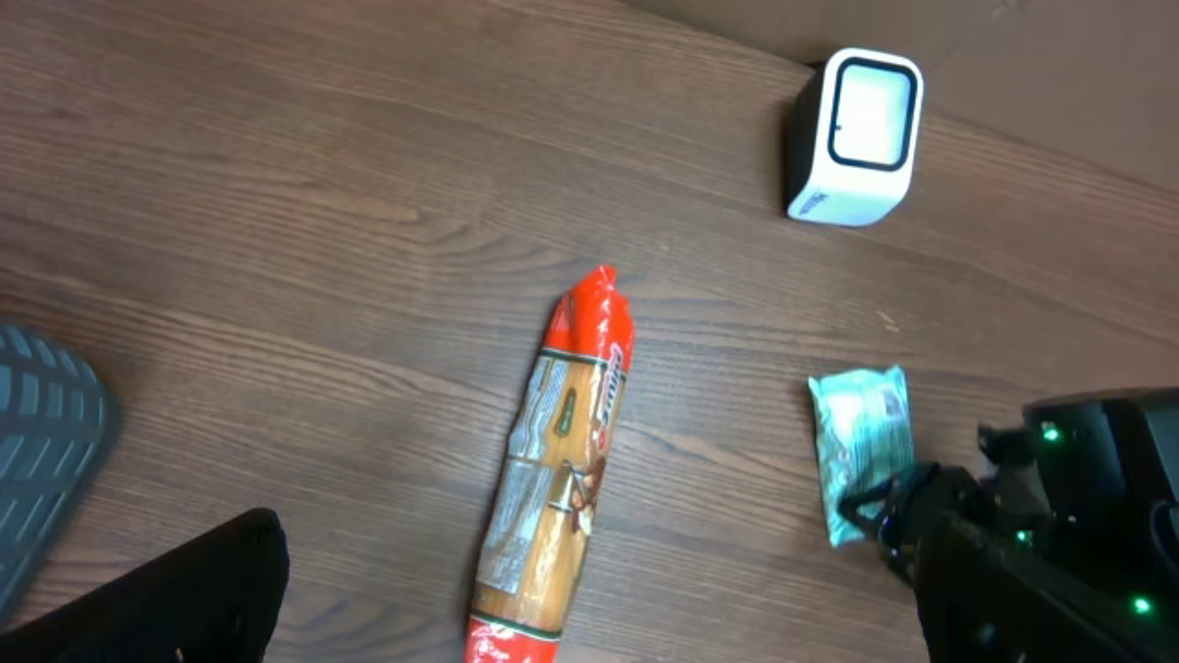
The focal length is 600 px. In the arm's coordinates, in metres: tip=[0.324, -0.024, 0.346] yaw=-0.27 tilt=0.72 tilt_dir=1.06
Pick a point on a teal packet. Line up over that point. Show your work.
Teal packet: at (861, 396)
Spot straight below the gripper: (485, 494)
Gap right in the image ≈ 0.292 m
Gap up in the image ≈ 0.079 m
Image right, in the arm's axes = (cos(yaw), sin(yaw)) = (cos(-0.27), sin(-0.27)) = (0.964, -0.267)
Image up, in the arm's axes = (-sin(yaw), cos(yaw)) = (0.267, 0.964)
Move = gap right × image right + gap up × image up = 0.292 × (0.964, -0.267) + 0.079 × (0.267, 0.964) = (0.303, -0.002) m
Target = tip + move = (0.324, -0.024) + (0.303, -0.002) = (0.627, -0.026) m
Distance to move = √(0.303² + (-0.002)²) = 0.303 m
Lined up to begin with (within 0.02 m)? 0.303 ≥ 0.02, so no
